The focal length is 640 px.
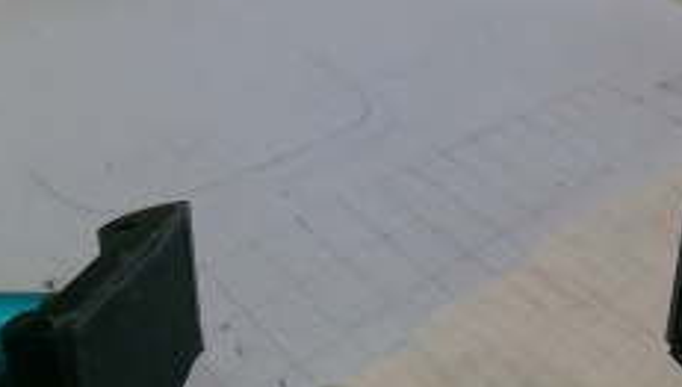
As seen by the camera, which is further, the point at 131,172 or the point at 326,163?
the point at 326,163

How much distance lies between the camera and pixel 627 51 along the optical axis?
0.40m

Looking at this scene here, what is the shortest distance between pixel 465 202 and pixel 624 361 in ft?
0.32

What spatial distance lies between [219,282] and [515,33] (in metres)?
0.28

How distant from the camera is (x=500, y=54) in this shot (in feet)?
1.20

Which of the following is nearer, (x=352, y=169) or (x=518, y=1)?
(x=352, y=169)

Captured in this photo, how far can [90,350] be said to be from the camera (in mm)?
66

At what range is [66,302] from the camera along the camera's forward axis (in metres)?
0.07

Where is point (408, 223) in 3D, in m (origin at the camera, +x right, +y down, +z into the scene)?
(0.025, 0.011, 0.233)

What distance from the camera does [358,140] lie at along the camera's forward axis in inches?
10.68

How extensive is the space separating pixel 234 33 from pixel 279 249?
160 millimetres

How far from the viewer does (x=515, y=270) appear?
7.57 inches

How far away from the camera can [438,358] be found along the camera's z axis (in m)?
0.16

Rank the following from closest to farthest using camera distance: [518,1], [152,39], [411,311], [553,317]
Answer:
[553,317]
[411,311]
[152,39]
[518,1]

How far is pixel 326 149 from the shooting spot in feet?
0.86

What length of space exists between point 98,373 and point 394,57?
0.959ft

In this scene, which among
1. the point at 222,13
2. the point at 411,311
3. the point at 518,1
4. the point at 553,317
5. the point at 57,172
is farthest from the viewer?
the point at 518,1

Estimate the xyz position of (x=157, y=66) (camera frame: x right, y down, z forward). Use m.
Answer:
(-0.083, -0.058, 0.296)

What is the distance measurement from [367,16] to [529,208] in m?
0.18

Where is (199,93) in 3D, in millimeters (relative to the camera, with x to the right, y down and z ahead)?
(-61, -44, 282)

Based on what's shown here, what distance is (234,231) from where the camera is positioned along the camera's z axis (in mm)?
216

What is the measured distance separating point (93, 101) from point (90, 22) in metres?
0.08

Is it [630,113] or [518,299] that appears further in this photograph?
[630,113]
